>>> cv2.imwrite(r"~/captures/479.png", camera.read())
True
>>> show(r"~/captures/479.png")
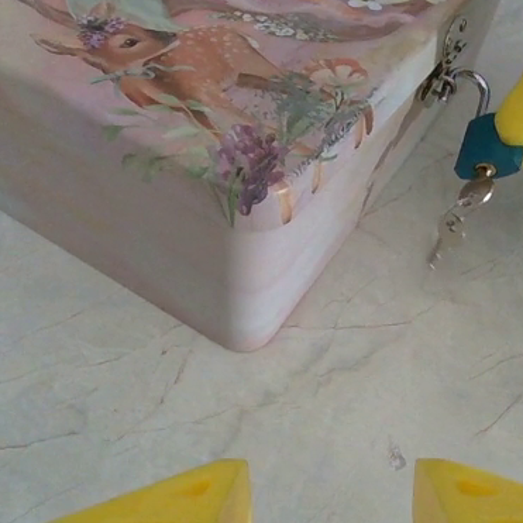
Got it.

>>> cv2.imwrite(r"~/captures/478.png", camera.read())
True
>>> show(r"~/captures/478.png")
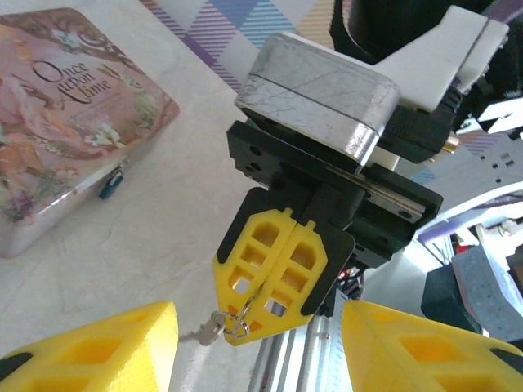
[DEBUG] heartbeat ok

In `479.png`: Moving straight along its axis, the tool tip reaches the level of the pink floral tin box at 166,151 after 73 mm.
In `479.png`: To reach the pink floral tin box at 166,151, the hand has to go left.
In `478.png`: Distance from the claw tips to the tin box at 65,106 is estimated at 313 mm.
